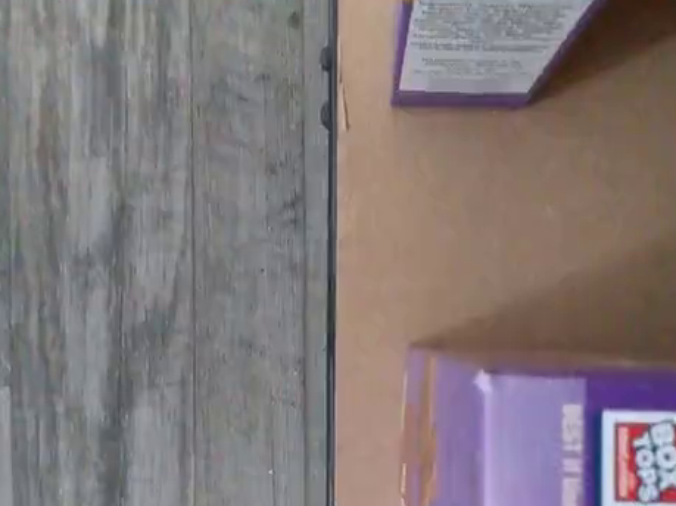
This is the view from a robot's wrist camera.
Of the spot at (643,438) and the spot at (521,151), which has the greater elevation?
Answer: The spot at (643,438)
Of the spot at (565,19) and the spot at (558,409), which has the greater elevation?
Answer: The spot at (558,409)
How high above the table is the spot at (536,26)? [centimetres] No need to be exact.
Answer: 8 cm
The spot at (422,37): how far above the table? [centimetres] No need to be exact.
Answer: 7 cm
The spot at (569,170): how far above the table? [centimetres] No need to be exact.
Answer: 0 cm
